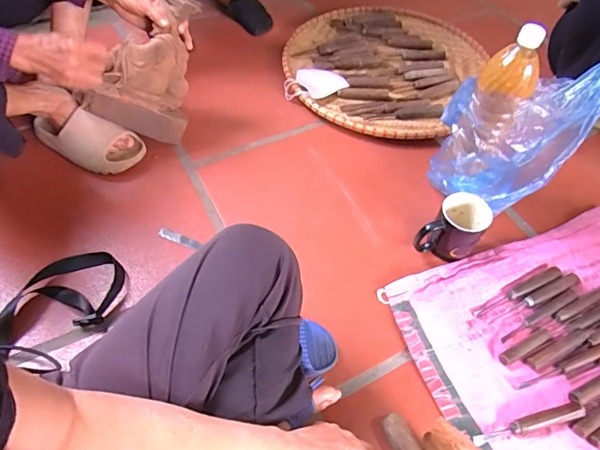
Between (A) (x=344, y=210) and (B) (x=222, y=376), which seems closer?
(B) (x=222, y=376)

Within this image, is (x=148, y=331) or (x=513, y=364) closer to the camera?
(x=148, y=331)

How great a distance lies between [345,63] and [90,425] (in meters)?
0.944

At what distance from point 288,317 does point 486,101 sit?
0.469 meters

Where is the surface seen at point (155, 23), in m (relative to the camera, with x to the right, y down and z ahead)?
(-0.253, -0.354, 0.776)

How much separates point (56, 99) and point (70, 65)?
0.148 m

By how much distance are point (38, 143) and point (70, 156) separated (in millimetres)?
95

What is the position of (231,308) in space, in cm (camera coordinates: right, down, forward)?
(-7.3, 8.9, 47.4)

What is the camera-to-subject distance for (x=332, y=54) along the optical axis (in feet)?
3.572

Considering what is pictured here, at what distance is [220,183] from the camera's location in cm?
85.8

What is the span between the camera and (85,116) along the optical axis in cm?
80.7

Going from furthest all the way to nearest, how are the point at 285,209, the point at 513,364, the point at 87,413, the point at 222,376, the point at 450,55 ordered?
the point at 450,55
the point at 285,209
the point at 513,364
the point at 222,376
the point at 87,413

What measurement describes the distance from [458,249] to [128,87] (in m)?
0.641

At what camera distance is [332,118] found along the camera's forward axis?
36.76 inches

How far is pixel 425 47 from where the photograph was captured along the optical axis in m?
1.143

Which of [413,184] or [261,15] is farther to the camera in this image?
[261,15]

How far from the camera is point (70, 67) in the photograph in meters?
0.670

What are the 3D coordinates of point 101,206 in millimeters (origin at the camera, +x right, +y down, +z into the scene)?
(-366, -35, 816)

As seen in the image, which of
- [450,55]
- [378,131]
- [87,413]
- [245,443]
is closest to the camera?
[87,413]

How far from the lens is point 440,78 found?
105.7 cm

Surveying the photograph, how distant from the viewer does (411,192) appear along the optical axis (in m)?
0.872

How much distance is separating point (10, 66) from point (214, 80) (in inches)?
16.38

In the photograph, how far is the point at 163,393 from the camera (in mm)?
444
